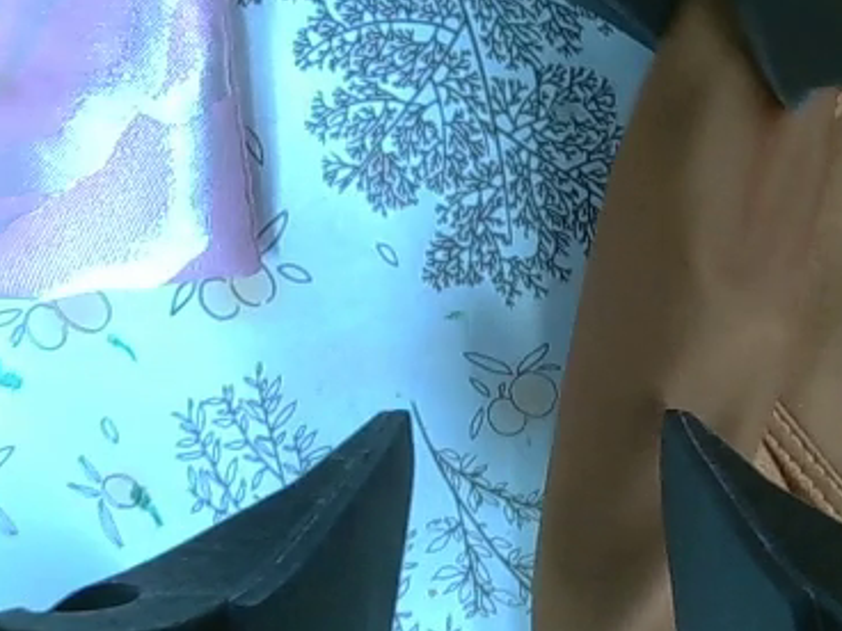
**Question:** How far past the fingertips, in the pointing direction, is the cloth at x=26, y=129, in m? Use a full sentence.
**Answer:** The gripper's remaining advance to be level with the cloth at x=26, y=129 is 0.045 metres.

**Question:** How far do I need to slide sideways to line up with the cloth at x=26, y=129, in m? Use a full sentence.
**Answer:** Taken left-right from the claw, the cloth at x=26, y=129 is located 0.090 metres left.

